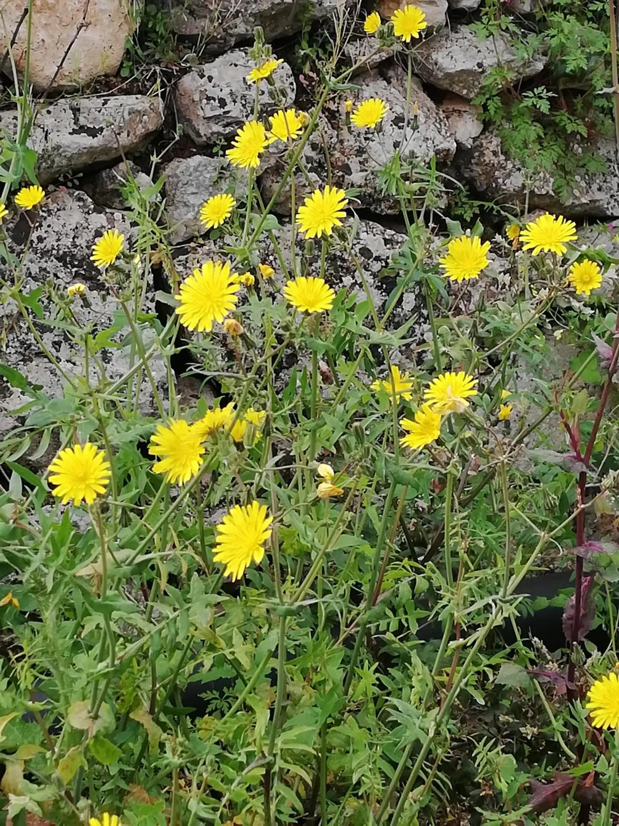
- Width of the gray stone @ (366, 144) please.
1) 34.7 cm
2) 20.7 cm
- 2)
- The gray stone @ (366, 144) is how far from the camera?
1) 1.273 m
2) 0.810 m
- 1)
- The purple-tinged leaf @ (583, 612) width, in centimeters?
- 2.1 cm
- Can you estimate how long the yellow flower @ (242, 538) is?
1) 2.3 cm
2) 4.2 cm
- 2)
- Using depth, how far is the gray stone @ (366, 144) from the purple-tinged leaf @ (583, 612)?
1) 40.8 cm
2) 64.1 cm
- 2)
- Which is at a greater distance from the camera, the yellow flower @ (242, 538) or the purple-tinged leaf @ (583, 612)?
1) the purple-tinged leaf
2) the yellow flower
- 1)
